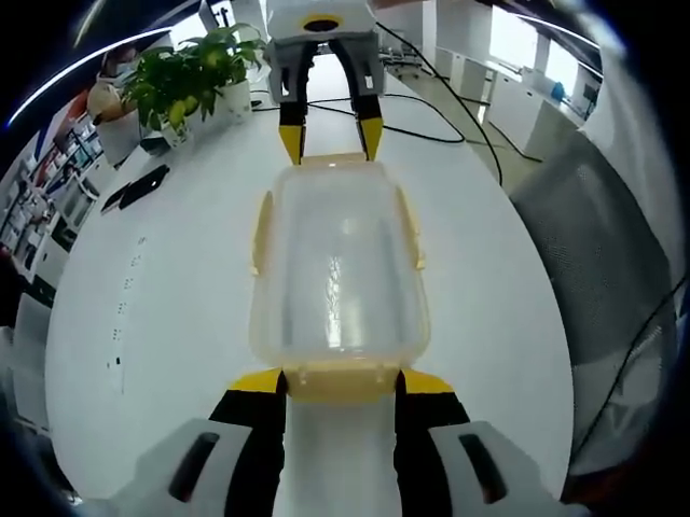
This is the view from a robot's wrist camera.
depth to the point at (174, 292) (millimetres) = 227
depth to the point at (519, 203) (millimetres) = 254
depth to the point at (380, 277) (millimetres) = 194
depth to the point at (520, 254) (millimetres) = 218
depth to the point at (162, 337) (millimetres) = 198
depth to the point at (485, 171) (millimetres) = 296
